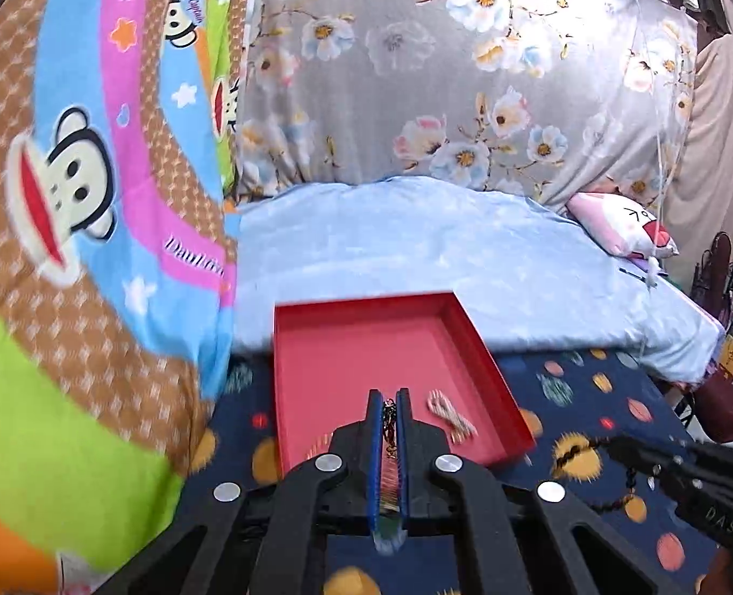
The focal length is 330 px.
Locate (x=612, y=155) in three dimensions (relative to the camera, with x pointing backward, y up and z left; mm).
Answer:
(-915, 563, -922)

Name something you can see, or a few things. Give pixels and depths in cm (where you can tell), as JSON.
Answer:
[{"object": "light blue blanket", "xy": [442, 243], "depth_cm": 75.6}, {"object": "thin gold chain", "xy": [389, 425]}, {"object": "red tray", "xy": [474, 339], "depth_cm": 39.0}, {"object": "pearl bracelet", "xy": [450, 415]}, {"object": "monkey-print quilt", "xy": [66, 231]}, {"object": "pink plush", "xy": [625, 227], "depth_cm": 84.1}]

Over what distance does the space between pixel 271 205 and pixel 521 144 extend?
87.8cm

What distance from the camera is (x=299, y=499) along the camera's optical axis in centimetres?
6.2

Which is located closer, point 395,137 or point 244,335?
point 244,335

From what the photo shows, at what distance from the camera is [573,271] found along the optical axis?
0.706m

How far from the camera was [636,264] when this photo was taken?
32.82 inches

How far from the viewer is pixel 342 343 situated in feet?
1.391

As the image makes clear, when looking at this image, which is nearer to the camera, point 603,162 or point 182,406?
point 182,406

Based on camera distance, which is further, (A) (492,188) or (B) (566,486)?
(A) (492,188)

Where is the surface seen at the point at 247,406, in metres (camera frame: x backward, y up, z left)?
(-0.365, -0.129, 0.146)

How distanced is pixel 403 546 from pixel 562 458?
209mm

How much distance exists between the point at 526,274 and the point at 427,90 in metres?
0.692

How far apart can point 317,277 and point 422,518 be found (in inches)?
20.45

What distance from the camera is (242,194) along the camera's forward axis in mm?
1094

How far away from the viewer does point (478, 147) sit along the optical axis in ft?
3.399

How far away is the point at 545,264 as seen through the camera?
0.721m

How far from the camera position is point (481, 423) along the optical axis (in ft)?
1.119
